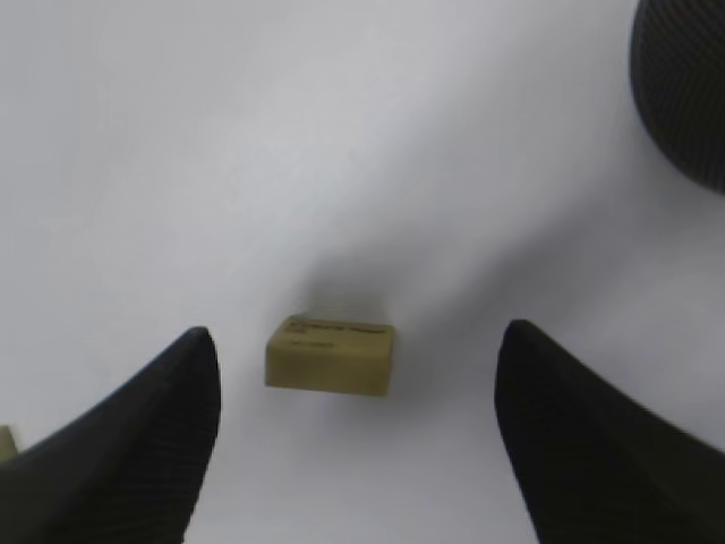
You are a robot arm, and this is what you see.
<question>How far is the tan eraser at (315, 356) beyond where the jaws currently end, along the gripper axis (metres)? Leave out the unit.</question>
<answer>0.018</answer>
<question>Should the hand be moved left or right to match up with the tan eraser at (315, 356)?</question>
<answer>left</answer>
